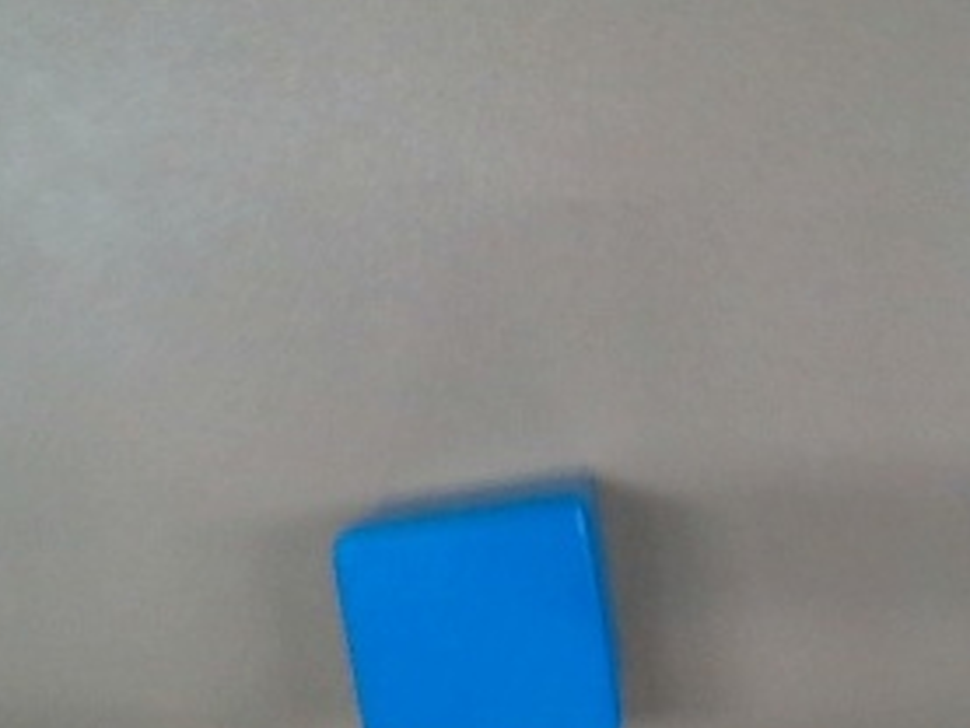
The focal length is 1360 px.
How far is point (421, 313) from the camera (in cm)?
29.7
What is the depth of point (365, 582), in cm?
25.5
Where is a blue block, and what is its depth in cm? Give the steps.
Pixel: (474, 603)
Opposite edges: (349, 649), (609, 611)
Span in the image = sqrt((609 - 349)^2 + (649 - 611)^2) = 263 px
Real span: about 5.0 cm
Distance = focal length * real span / span in the image = 1360 * 5.0 / 263 = 25.9 cm
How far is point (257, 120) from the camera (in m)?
0.294
